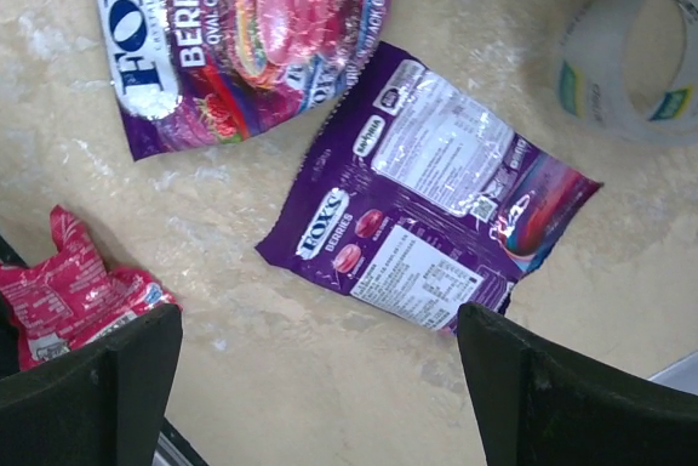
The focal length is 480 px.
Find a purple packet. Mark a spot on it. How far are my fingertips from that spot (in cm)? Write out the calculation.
Where the fingertips would meet: at (318, 311), depth ~ 15.0 cm
Purple packet: at (423, 206), depth ~ 26.6 cm
Forward = object depth - fingertip depth = 26.6 - 15.0 = 11.6 cm
Right of the fingertips ~ 5.8 cm
Down from the fingertips ~ -4.6 cm
Straight-line distance = sqrt(forward**2 + right**2 + down**2) = sqrt(11.6**2 + 5.8**2 + (-4.6)**2) = 13.8 cm
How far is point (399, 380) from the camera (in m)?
0.334
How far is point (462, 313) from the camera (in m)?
0.146
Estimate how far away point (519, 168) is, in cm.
26.0
